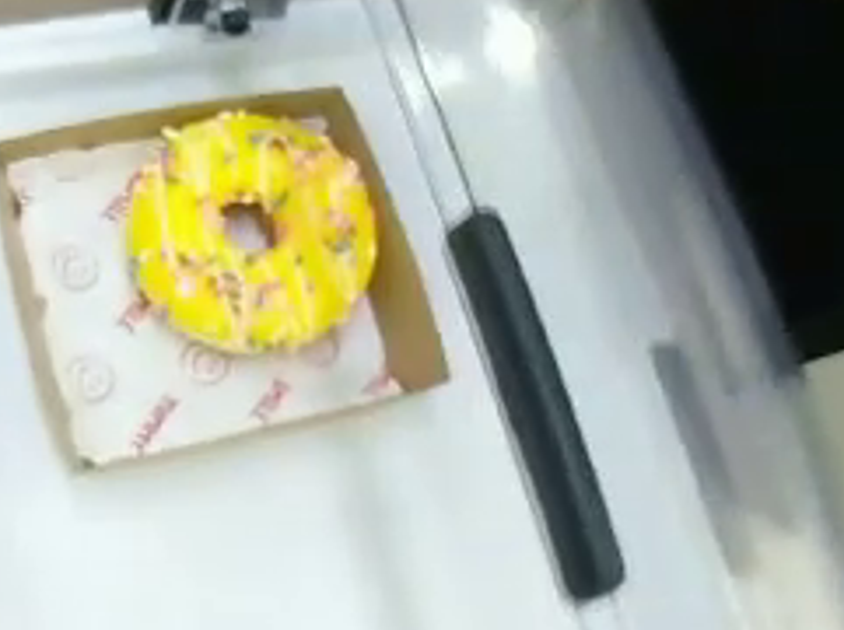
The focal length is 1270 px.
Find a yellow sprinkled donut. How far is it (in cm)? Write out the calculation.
Pixel: (239, 299)
Opposite edges: (127, 232), (376, 232)
Apparent size = 376 - 127 = 249 px
Physical size: about 9.2 cm
Distance from the camera = focal length * physical size / apparent size = 1270 * 9.2 / 249 = 46.9 cm
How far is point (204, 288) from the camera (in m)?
0.451
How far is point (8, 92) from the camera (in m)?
0.480
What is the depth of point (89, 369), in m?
0.461
